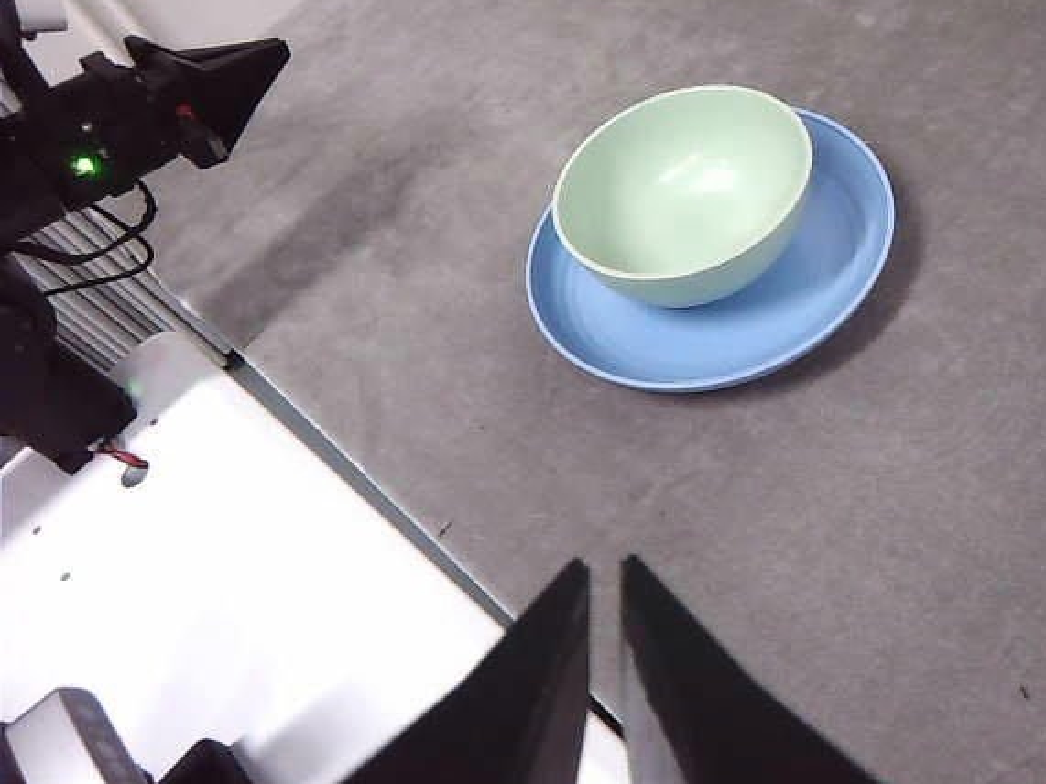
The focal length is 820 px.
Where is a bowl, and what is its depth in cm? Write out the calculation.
Location: (678, 198)
Endpoints: (601, 279), (778, 101)
Size in the image = sqrt((778 - 601)**2 + (279 - 101)**2) = 251 px
Physical size ~ 13.4 cm
Distance from the camera = focal length * physical size / size in the image = 820 * 13.4 / 251 = 43.8 cm
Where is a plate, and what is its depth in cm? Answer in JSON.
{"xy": [726, 343], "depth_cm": 42.1}
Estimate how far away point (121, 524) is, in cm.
48.6
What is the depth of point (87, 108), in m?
0.42
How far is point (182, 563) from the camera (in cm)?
45.7
